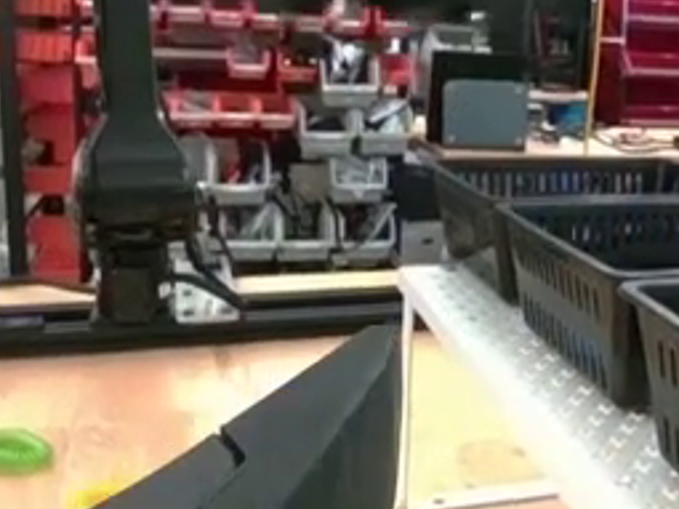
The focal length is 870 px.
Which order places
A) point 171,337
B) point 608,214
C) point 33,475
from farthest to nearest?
point 171,337 → point 33,475 → point 608,214

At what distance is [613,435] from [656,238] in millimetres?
135

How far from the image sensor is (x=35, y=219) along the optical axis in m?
2.654

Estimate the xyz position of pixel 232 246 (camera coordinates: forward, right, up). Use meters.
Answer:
(2.328, -0.267, 0.024)

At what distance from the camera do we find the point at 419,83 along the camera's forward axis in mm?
2357

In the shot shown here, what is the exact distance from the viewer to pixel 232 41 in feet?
7.467

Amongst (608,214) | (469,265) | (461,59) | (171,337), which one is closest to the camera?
(608,214)

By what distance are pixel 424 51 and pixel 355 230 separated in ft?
1.727

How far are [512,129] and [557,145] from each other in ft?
0.545

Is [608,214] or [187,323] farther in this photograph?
[187,323]

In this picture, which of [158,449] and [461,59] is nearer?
[158,449]

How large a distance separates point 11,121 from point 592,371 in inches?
99.22

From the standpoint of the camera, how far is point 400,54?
2308mm

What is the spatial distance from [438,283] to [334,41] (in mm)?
1907

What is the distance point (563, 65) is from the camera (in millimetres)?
4611

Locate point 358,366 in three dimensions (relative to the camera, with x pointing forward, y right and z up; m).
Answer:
(0.092, 0.002, -0.012)

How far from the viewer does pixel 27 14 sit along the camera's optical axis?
2516mm

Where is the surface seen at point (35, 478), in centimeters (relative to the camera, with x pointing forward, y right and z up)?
(53.1, -17.0, -12.7)

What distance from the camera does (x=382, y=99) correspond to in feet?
7.500

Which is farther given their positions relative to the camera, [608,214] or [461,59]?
[461,59]

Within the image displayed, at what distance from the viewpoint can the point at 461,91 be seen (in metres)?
2.260

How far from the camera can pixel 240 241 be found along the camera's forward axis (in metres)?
2.353

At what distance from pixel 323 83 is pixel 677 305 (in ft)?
6.730
